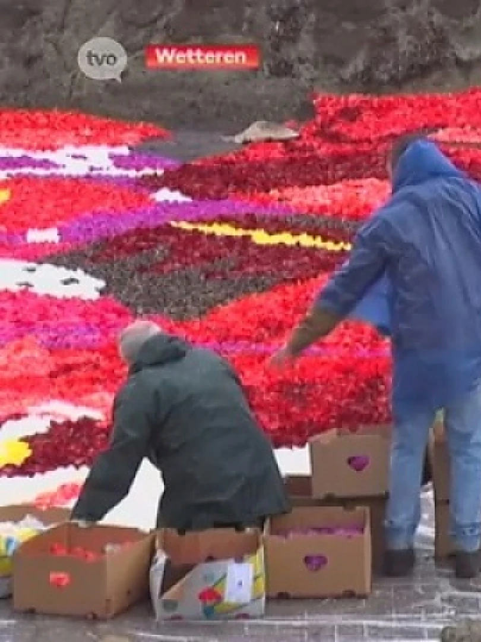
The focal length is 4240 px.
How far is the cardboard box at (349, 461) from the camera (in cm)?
1687.5
